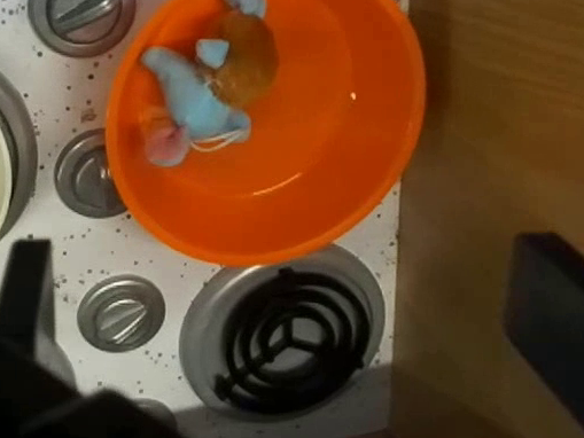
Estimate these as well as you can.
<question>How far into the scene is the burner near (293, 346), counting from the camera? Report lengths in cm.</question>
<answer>53.0 cm</answer>
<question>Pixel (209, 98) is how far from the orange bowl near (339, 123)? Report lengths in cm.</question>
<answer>7.6 cm</answer>
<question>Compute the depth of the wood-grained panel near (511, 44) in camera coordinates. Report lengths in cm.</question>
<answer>38.0 cm</answer>
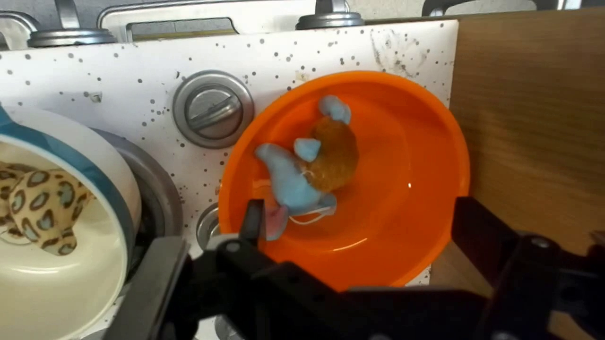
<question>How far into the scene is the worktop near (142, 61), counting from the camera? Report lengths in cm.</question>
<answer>22.6 cm</answer>
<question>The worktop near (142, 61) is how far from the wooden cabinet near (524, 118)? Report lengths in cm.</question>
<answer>23.3 cm</answer>
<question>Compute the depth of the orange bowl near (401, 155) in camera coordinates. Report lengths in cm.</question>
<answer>26.6 cm</answer>
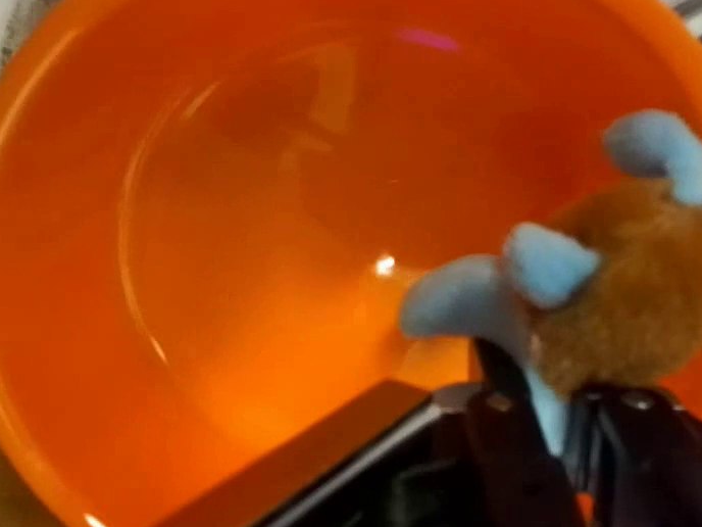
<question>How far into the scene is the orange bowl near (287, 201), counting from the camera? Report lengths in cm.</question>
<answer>19.8 cm</answer>
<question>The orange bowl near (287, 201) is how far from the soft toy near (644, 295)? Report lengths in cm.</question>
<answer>9.8 cm</answer>
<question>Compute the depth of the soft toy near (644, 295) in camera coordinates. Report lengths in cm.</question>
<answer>13.3 cm</answer>
